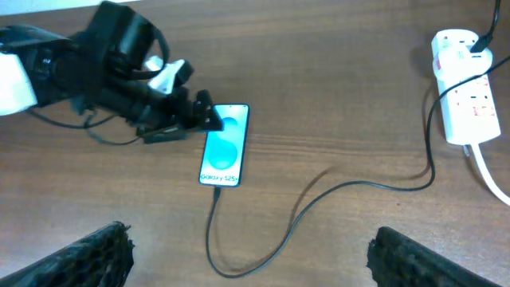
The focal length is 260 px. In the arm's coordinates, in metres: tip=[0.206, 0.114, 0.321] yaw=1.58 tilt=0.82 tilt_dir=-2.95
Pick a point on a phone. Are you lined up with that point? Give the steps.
Phone: pixel (224, 150)
Going straight down, the gripper lands at: (293, 242)
Error right in the image ≈ -0.116 m
Error up in the image ≈ 0.154 m
Image right, in the arm's axes = (cos(yaw), sin(yaw)) = (cos(1.58), sin(1.58)) = (-0.009, 1.000)
Image up, in the arm's axes = (-sin(yaw), cos(yaw)) = (-1.000, -0.009)
Move = error right × image right + error up × image up = -0.116 × (-0.009, 1.000) + 0.154 × (-1.000, -0.009) = (-0.153, -0.117) m
Goal = tip + move = (0.206, 0.114) + (-0.153, -0.117) = (0.053, -0.003) m
Distance to move = √((-0.153)² + (-0.117)²) = 0.193 m
Lined up (within 0.02 m)? 0.193 ≥ 0.02, so no
